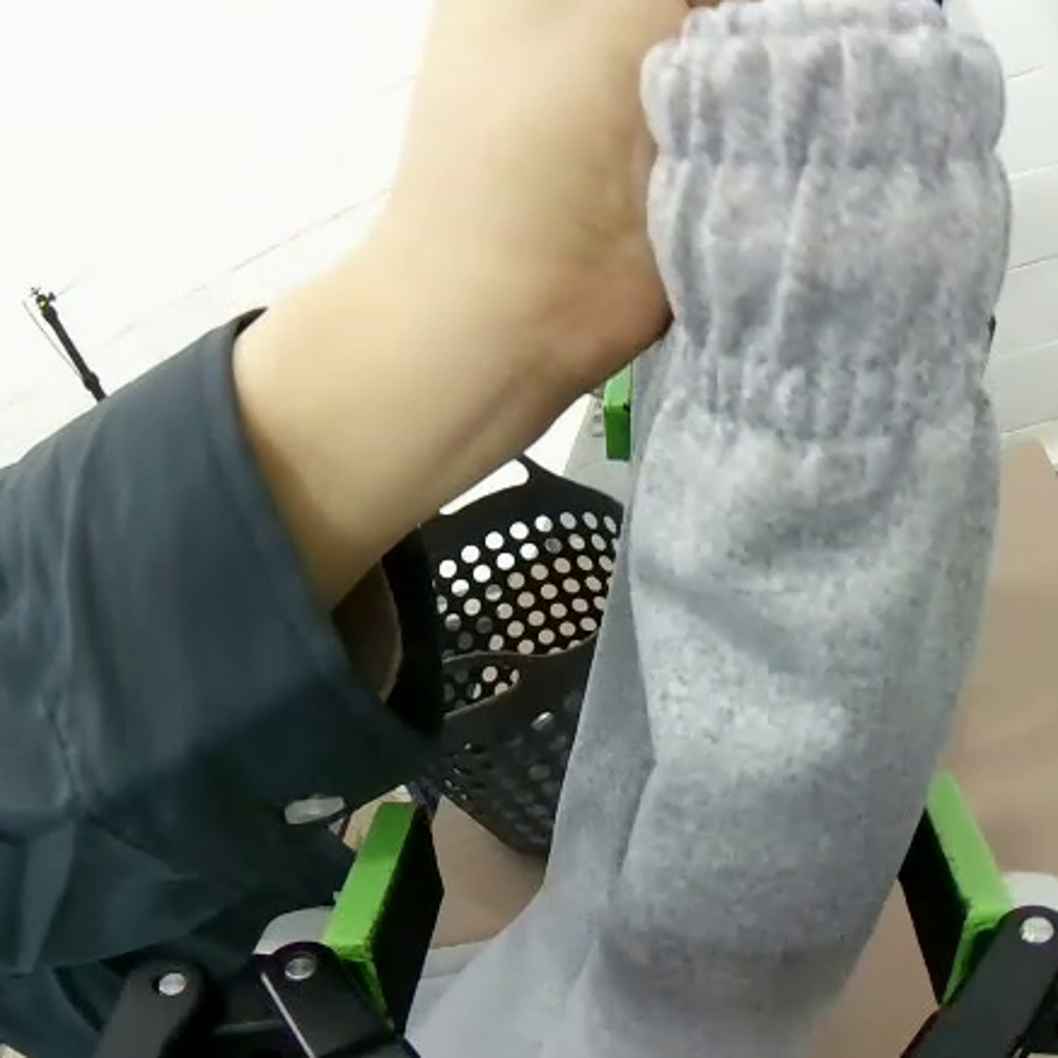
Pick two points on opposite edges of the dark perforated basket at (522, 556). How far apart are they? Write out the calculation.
Actual size ≈ 26.2 cm
Edge pixels: (459, 802), (538, 468)
Size in the image = √((538 - 459)² + (802 - 468)²) = 343 px
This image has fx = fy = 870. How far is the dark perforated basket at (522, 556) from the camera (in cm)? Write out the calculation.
Distance = focal length × actual size / size in the image = 870 × 26.2 / 343 = 66.5 cm
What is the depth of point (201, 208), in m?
1.759
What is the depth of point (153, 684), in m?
0.133
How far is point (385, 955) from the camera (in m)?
0.102
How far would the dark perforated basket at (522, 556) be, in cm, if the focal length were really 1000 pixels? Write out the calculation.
Distance = focal length × actual size / size in the image = 1000 × 26.2 / 343 = 76.4 cm
